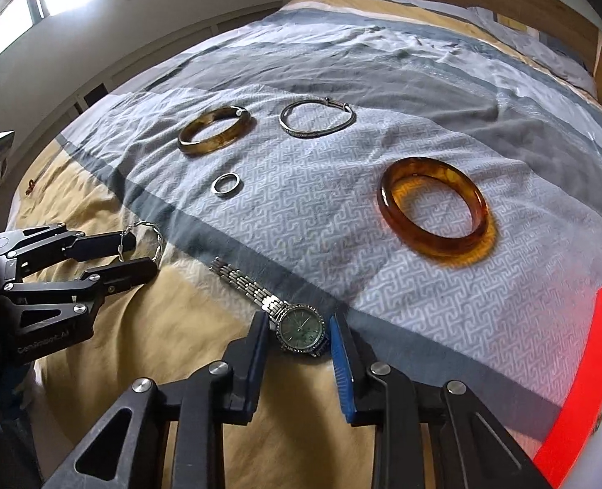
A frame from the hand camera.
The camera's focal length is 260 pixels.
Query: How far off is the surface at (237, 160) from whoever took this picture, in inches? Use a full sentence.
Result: Seen from the camera, the surface at (237, 160) lies at a depth of 7.4 in.
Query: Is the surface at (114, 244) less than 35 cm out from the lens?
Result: yes
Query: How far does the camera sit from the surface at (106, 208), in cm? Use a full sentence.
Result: The distance between the lens and the surface at (106, 208) is 19.0 cm.
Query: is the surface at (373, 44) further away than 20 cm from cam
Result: yes
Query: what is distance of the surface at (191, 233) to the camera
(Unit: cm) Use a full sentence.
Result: The surface at (191, 233) lies at roughly 15.5 cm from the camera.
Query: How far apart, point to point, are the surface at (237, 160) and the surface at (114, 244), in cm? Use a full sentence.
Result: Going straight from the surface at (237, 160) to the surface at (114, 244) covers 11.6 cm.
